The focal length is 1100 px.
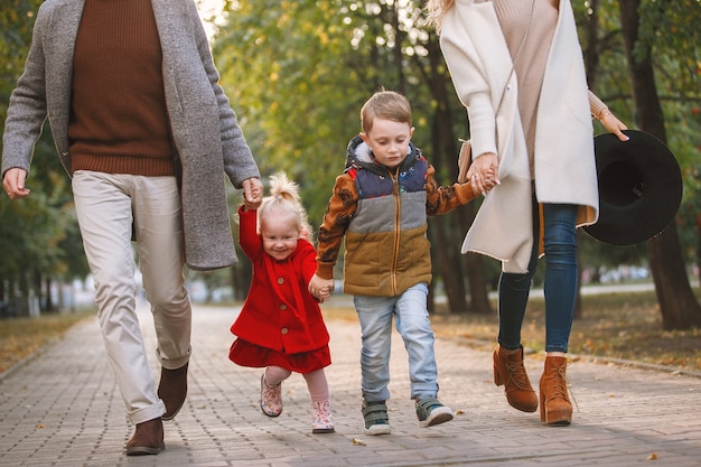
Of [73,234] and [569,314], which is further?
[73,234]

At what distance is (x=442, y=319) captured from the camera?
69.9ft

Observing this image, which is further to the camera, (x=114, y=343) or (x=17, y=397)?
(x=17, y=397)

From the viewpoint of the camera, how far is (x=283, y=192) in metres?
5.82

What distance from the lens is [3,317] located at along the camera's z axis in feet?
151

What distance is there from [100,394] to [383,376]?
15.3ft

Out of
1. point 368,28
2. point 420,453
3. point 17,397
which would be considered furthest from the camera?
point 368,28

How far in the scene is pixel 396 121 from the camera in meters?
5.16

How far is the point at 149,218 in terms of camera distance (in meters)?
5.24

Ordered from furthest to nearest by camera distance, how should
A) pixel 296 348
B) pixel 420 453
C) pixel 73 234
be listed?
1. pixel 73 234
2. pixel 296 348
3. pixel 420 453

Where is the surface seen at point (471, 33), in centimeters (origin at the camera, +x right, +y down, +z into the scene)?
(60, -99, 547)

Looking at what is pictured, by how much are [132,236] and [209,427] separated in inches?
57.8

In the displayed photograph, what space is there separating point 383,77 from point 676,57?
40.2 feet

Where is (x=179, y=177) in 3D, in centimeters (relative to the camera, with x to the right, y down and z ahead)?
(-83, -27, 536)

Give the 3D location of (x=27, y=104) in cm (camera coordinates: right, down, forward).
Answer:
(-158, -63, 539)

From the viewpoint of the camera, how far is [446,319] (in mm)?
21250

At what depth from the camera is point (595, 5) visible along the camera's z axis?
1659 cm

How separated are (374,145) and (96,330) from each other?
68.1 feet

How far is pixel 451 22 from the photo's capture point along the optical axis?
560cm

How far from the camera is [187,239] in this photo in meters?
5.21

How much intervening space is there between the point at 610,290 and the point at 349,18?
20.5 meters

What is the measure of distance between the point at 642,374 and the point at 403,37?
14.9 metres
